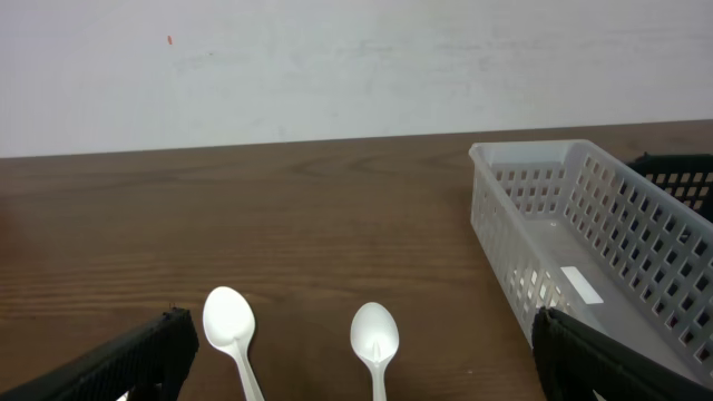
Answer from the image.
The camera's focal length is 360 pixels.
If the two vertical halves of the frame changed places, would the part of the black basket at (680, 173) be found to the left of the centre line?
yes
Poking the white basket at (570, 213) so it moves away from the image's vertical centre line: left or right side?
left
